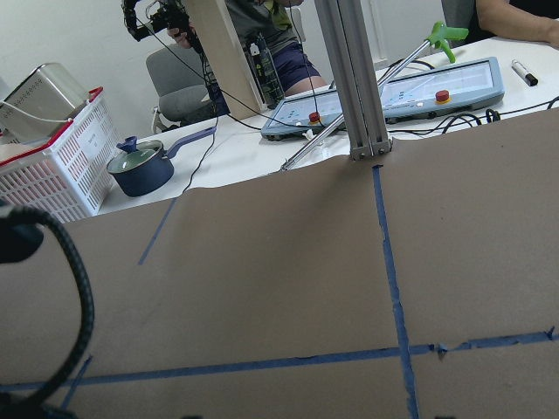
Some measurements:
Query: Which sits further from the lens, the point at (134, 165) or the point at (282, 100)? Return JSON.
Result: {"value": "point at (282, 100)"}
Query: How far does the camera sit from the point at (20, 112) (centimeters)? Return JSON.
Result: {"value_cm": 118.2}
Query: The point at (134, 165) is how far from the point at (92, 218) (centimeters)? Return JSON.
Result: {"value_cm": 25.8}
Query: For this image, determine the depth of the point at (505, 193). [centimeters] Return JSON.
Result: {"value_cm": 52.1}
